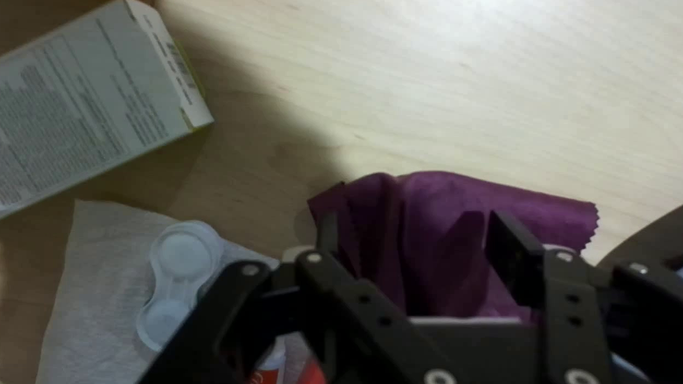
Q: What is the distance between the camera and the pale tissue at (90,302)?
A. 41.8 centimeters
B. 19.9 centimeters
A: B
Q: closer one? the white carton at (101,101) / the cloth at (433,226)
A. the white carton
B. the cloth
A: A
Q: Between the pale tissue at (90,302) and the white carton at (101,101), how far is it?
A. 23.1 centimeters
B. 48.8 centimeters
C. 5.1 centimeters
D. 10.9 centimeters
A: D
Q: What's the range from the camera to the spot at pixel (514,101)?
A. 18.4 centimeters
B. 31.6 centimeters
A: A
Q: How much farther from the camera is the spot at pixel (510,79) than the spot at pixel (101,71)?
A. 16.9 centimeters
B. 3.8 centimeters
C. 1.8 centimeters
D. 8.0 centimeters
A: B
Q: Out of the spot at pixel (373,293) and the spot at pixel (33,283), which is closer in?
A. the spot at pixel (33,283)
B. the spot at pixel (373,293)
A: B
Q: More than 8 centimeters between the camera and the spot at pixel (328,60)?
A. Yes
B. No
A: A
